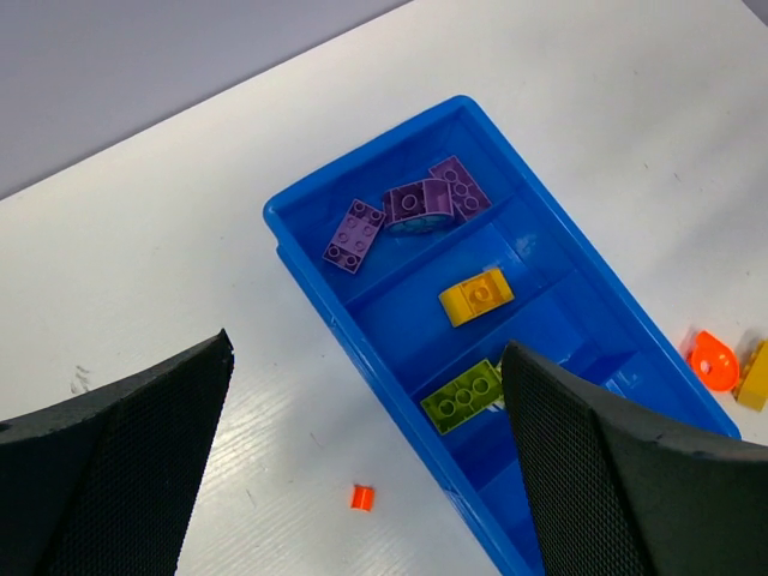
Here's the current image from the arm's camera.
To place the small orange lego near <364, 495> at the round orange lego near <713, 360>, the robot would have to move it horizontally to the right in the image.
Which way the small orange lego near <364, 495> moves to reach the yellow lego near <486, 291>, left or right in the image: right.
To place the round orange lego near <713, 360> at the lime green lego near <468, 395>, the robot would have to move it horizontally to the left in the image.
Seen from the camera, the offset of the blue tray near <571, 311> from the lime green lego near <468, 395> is 10 centimeters to the right, 6 centimeters up and 5 centimeters forward.
